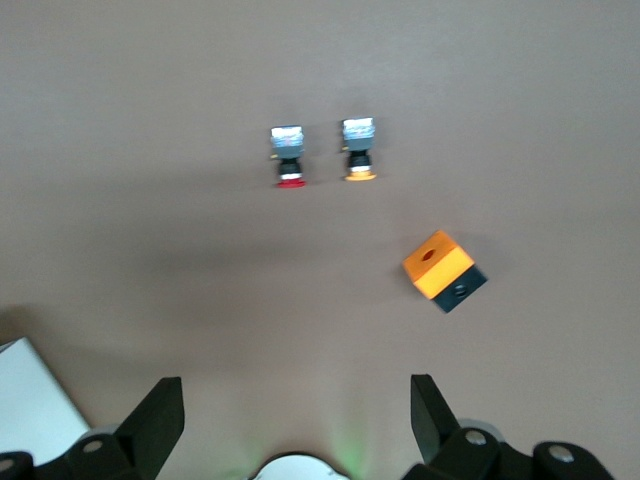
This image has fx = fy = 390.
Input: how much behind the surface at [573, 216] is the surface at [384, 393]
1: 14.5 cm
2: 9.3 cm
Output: 2
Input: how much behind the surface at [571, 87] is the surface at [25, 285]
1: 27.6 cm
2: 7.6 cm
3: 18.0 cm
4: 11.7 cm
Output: 2
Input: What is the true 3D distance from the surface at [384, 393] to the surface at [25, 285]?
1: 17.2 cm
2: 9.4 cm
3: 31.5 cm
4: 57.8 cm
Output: 4
